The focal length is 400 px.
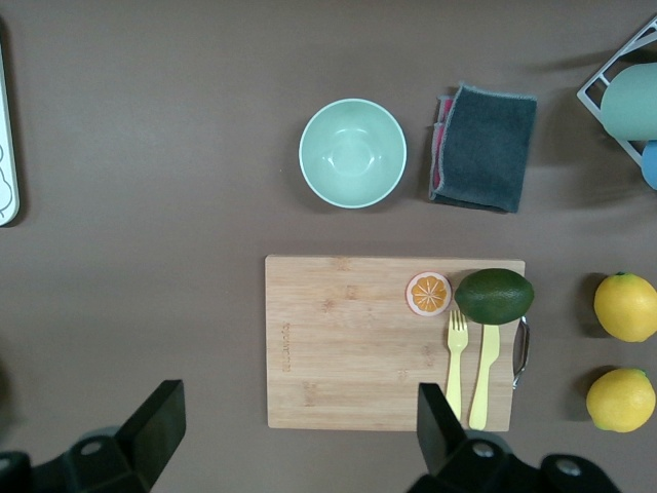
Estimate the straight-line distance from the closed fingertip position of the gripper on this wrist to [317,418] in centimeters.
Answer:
41.1

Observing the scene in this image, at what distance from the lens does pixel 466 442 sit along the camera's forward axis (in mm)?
110

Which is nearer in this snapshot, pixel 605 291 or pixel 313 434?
pixel 605 291

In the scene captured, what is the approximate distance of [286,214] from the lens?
50.9 centimetres

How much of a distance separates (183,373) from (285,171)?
309 millimetres

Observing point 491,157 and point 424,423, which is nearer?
point 424,423

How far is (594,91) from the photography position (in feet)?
1.561

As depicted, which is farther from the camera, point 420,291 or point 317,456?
point 317,456

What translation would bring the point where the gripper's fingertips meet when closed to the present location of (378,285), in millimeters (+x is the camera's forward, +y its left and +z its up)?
(343, -71, 13)

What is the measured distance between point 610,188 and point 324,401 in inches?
18.04

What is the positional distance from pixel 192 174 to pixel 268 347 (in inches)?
9.64

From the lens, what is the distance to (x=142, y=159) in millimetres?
503

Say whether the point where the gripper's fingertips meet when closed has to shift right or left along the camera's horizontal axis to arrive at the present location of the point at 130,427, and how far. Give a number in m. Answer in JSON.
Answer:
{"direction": "left", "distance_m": 0.048}

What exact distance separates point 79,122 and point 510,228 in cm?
56.4

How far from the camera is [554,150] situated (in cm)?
49.1

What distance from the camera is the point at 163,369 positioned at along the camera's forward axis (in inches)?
21.38

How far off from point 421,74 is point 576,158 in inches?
8.68

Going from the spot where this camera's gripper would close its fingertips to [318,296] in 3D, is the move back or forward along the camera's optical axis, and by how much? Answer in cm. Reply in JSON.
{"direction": "forward", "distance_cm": 34.7}

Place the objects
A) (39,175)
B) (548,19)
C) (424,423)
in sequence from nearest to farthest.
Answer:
1. (424,423)
2. (548,19)
3. (39,175)

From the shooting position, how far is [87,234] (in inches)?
20.40

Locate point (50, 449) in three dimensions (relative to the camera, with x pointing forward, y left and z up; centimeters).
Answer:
(56.4, 40.1, -28.8)

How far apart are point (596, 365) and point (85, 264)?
69.7cm

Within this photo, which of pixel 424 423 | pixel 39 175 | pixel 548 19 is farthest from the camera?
pixel 39 175

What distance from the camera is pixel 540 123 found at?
0.487 m

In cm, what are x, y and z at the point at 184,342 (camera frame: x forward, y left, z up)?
(53.7, 19.9, -12.8)

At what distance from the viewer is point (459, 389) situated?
1.721 ft

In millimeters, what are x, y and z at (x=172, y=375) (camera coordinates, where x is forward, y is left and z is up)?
(544, 218, -175)
